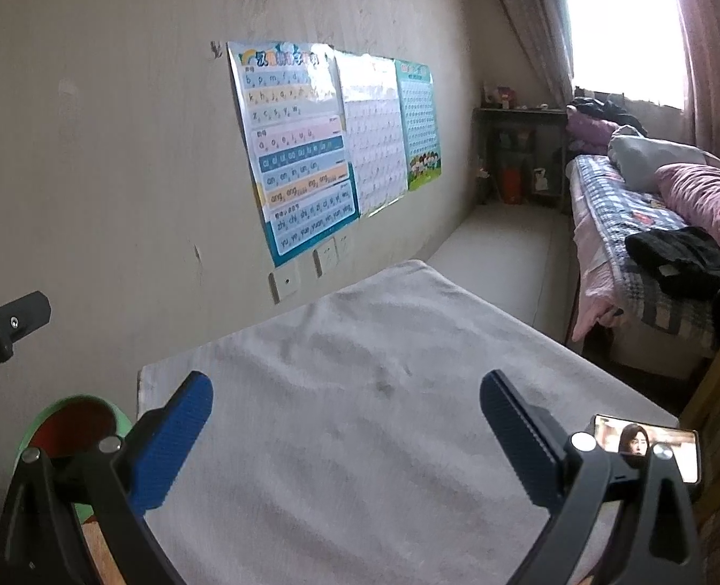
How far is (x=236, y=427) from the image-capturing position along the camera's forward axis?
13.40 inches

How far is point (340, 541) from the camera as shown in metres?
0.220

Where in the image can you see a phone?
(679,453)

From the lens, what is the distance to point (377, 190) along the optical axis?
115.2cm

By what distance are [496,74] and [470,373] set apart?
8.370 feet

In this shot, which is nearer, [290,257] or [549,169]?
[290,257]

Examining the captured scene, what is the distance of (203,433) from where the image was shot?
33.1 cm

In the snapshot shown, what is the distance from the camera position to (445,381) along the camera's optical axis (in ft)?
1.216

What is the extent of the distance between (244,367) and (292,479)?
0.195 m

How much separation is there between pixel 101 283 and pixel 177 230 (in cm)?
19.4

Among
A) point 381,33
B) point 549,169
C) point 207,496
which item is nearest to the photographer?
point 207,496

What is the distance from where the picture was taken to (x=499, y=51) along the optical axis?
1.833 m

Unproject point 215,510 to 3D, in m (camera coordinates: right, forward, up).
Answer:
(-0.137, 0.245, -0.214)

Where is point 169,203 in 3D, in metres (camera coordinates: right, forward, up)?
(-0.375, 0.556, 0.175)

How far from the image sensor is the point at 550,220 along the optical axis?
6.119 ft

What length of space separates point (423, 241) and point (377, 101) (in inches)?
28.19

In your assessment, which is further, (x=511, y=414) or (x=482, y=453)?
(x=482, y=453)

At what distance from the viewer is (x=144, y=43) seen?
1.283 feet

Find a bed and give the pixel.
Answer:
[661, 221]

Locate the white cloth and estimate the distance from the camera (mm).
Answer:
(349, 382), 392 mm
